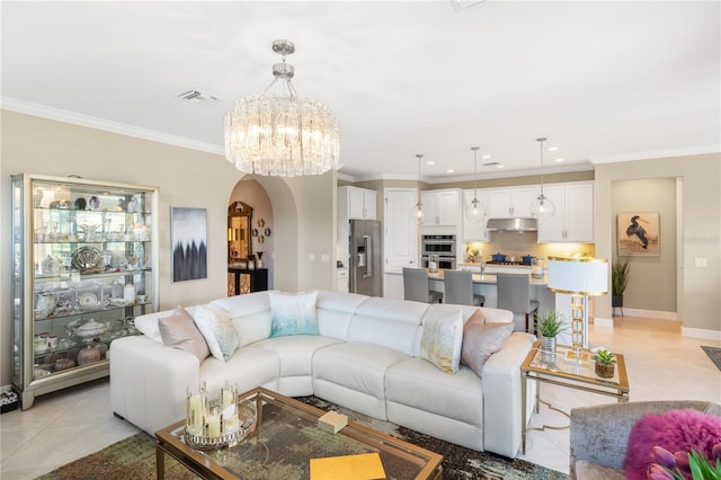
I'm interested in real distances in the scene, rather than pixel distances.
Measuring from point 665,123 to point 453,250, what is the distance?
4051mm

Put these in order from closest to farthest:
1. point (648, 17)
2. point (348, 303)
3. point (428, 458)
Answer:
point (428, 458), point (648, 17), point (348, 303)

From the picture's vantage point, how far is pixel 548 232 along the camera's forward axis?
6.85m

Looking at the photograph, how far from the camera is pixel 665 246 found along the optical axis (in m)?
6.58

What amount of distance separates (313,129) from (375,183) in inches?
209

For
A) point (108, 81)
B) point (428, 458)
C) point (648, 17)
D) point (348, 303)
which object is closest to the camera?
point (428, 458)

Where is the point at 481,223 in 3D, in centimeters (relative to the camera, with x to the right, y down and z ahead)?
(247, -33, 753)

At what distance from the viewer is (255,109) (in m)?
2.35

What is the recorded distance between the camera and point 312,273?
21.2 feet

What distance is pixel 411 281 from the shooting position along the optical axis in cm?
521

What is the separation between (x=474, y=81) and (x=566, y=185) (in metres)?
4.52

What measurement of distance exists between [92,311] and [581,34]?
4779 millimetres

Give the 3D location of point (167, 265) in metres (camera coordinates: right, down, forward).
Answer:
(-2.39, 0.31, 4.58)

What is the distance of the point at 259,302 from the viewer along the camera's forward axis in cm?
387

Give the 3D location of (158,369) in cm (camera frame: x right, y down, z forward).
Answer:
(-145, 92, 265)

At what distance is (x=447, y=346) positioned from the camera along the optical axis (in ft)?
9.27

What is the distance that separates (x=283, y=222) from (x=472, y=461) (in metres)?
5.02

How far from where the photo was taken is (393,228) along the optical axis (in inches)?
300

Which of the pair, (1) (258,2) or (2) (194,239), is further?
(2) (194,239)

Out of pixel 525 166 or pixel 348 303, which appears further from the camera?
pixel 525 166

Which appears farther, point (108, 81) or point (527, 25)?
point (108, 81)

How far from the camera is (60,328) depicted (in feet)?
11.6

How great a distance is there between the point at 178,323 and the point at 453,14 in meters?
2.88
